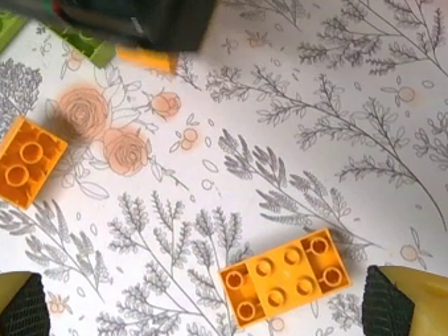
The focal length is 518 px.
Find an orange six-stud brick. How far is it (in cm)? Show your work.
Position in the image: (283, 277)
Endpoints: (228, 301), (340, 255)
Span in pixels = √((340 - 228)² + (301 - 255)²) = 121 px
Actual span ≈ 6.4 cm
Depth = focal length · actual span / span in pixels = 518 · 6.4 / 121 = 27.4 cm
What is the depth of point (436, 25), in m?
0.310
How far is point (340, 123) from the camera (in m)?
0.305
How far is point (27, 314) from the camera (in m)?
0.085
